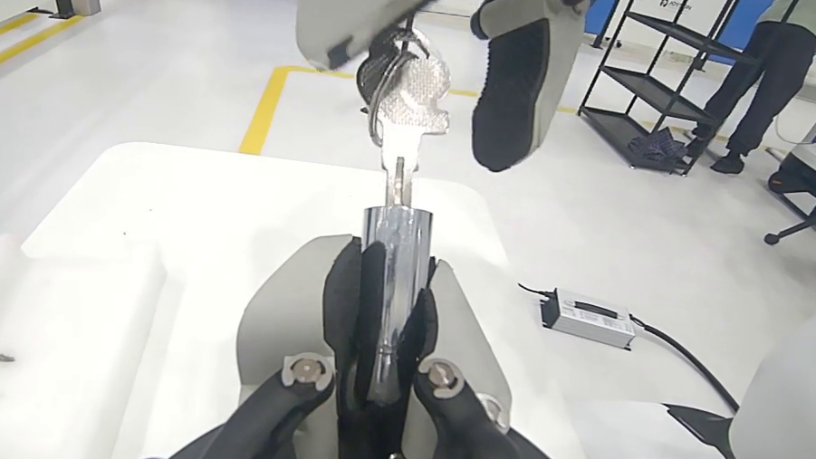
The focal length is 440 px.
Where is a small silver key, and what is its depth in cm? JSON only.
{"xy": [409, 113], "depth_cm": 11.8}
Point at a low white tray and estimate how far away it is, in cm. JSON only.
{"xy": [3, 412], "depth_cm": 32.7}
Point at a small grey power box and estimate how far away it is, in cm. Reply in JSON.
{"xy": [567, 312], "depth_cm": 137.7}
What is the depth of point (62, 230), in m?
0.511
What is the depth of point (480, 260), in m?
0.581
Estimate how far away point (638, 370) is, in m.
1.317
